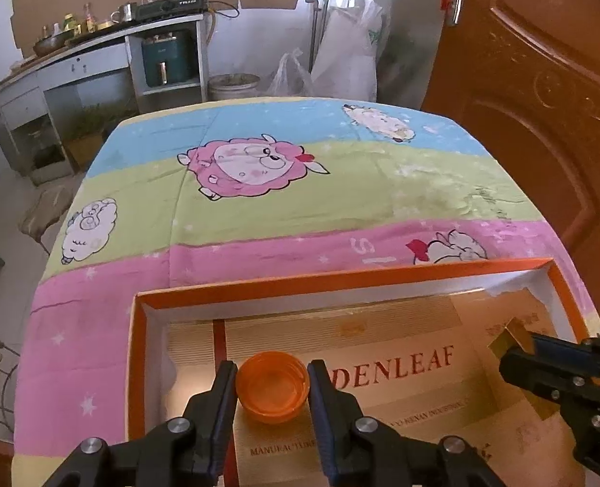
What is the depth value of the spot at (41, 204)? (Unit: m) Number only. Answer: 0.757
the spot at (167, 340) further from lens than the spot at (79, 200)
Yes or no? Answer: no
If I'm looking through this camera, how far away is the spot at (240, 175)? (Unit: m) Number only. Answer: 0.248
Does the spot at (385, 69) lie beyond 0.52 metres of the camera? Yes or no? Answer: yes
